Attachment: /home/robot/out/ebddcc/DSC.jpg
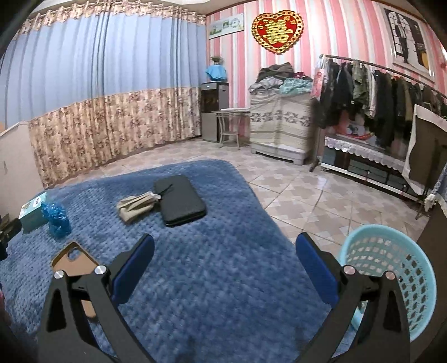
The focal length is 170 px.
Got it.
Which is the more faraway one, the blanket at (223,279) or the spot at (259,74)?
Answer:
the spot at (259,74)
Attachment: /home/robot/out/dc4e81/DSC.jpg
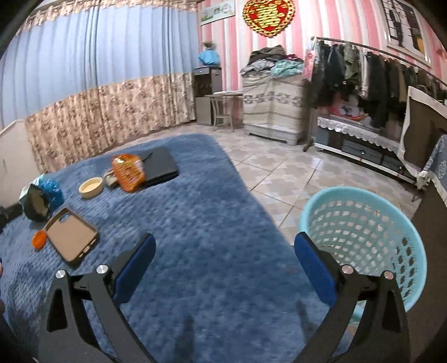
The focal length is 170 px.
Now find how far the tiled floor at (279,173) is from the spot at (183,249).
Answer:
126 centimeters
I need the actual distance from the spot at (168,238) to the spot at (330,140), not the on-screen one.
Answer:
198 centimeters
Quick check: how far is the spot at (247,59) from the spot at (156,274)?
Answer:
283 centimeters
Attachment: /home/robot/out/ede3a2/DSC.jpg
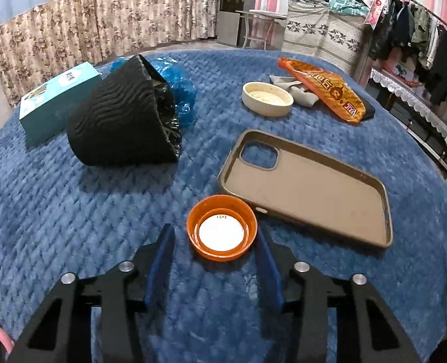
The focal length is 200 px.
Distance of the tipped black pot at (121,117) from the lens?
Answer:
11 centimeters
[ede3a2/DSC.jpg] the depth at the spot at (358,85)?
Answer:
35 centimeters
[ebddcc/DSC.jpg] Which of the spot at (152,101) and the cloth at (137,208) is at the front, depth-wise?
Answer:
the cloth at (137,208)
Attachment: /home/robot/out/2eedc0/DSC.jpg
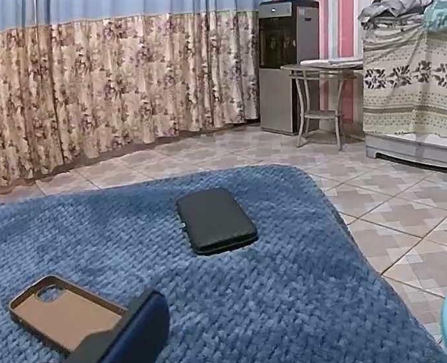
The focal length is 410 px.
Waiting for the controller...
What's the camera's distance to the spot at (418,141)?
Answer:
202 centimeters
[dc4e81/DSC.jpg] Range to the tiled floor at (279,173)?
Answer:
134 centimeters
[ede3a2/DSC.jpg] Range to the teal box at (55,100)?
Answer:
15 centimeters
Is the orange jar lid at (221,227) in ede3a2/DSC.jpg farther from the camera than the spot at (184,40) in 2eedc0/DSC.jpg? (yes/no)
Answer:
no
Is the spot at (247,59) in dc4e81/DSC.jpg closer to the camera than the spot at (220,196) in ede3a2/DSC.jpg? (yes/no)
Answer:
no
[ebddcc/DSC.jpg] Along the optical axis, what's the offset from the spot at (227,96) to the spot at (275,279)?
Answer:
-246 centimeters
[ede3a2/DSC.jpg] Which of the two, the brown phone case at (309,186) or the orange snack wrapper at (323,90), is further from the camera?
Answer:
the orange snack wrapper
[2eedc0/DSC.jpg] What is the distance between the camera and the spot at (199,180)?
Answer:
67 centimeters
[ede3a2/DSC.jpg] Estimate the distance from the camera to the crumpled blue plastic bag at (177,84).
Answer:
16 centimeters
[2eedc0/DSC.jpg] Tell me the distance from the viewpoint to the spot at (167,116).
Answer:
302 centimeters
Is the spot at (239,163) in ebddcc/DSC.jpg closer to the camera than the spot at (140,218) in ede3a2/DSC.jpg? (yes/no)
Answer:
no
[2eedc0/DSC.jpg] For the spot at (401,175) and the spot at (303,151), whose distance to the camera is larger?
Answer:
the spot at (303,151)
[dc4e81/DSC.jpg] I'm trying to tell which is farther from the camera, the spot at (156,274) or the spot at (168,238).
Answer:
the spot at (168,238)
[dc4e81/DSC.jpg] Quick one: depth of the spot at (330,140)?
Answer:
163 centimeters
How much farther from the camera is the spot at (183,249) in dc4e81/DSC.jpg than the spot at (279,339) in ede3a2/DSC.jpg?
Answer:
10 centimeters
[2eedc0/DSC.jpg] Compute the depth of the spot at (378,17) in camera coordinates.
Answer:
201 centimeters
